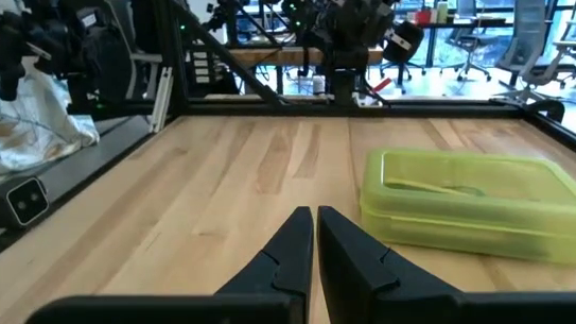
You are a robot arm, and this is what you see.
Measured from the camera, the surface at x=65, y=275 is 34.4 cm away.
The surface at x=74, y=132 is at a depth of 263.7 cm.
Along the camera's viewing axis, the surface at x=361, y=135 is 65.1 cm out.
